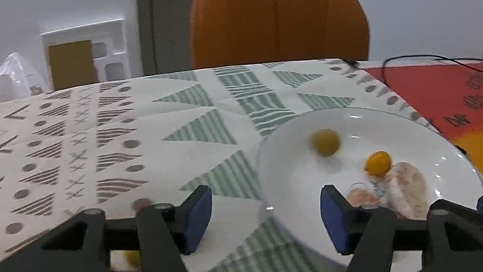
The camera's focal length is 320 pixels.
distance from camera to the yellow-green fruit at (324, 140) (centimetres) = 31.2
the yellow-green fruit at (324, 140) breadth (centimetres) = 2.7
